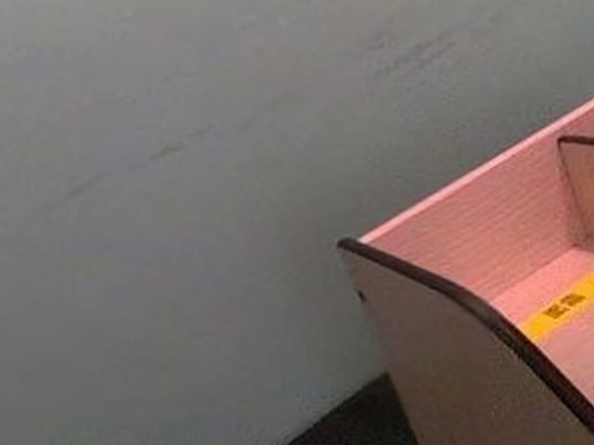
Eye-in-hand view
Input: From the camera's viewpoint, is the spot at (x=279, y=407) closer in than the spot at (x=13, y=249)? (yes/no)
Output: No.
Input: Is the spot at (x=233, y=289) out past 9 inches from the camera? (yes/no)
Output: Yes.
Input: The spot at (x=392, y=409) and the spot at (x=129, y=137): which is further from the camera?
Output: The spot at (x=392, y=409).
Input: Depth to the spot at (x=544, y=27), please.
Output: 17.7 inches.
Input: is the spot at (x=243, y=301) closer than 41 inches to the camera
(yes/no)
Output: Yes.
